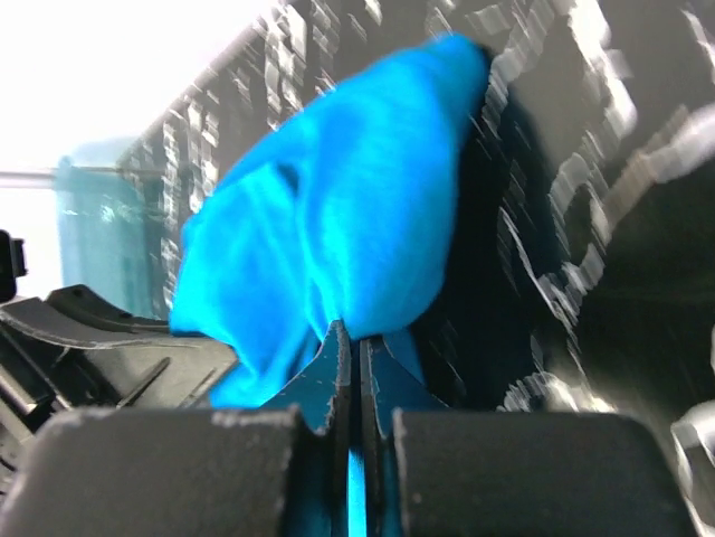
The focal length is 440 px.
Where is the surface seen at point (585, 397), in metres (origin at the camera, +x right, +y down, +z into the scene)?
(0.071, 0.040, 0.138)

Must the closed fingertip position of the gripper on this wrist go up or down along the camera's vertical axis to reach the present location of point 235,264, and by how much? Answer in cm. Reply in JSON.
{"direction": "up", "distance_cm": 2.3}

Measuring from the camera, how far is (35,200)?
2.105ft

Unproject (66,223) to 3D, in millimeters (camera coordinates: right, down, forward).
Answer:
(-451, -76, 661)

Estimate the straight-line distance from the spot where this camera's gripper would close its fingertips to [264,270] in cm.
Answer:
4.8

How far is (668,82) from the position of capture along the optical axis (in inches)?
4.50

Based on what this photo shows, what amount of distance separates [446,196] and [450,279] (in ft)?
0.15

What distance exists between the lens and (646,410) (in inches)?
4.91

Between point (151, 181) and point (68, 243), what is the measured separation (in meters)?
0.26

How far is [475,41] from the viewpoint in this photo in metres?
0.16

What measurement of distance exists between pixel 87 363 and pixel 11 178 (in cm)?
56.3

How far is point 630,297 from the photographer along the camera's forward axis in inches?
4.95

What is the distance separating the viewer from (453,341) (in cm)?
17.9

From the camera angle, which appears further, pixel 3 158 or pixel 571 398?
pixel 3 158

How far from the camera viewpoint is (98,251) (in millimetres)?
679

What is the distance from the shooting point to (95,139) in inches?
20.76

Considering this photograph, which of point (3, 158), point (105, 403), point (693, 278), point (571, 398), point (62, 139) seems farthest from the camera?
point (3, 158)

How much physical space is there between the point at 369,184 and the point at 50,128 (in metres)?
0.49

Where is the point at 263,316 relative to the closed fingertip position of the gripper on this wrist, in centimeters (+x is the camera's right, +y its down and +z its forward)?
(-3.7, -0.3, 2.3)

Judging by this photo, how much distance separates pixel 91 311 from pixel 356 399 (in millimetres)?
197

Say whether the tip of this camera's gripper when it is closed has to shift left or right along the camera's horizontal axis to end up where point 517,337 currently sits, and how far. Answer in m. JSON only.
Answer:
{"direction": "right", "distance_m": 0.057}

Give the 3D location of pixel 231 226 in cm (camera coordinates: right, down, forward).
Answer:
(-5.3, -1.9, 17.9)

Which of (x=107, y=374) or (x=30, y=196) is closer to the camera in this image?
(x=107, y=374)

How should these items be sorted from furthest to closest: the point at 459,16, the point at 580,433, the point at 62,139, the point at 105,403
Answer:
the point at 62,139 > the point at 105,403 > the point at 459,16 > the point at 580,433

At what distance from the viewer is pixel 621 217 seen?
0.13 metres

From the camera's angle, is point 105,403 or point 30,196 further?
point 30,196

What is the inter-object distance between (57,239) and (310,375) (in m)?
0.73
